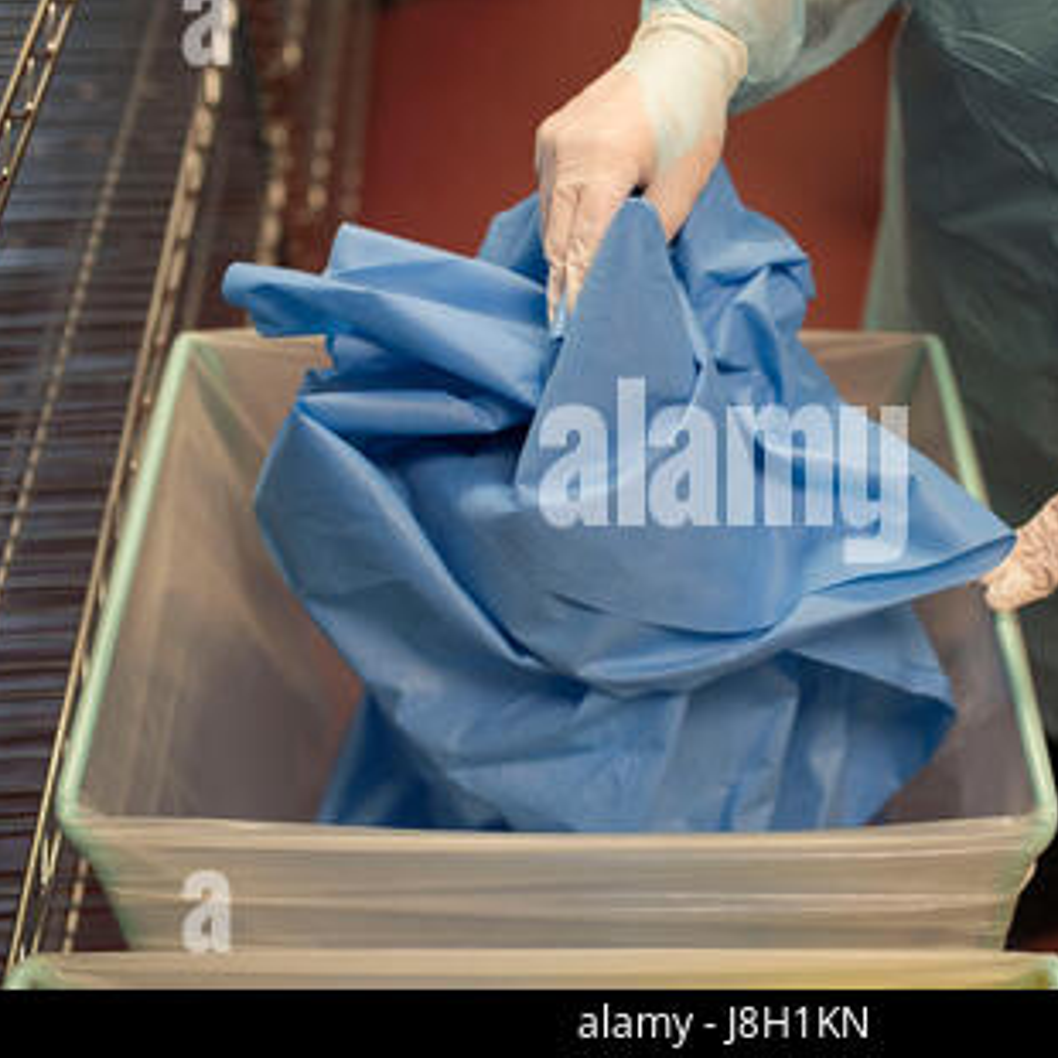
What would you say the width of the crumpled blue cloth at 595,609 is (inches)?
14.4 inches
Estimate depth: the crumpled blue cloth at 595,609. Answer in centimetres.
88.4 centimetres
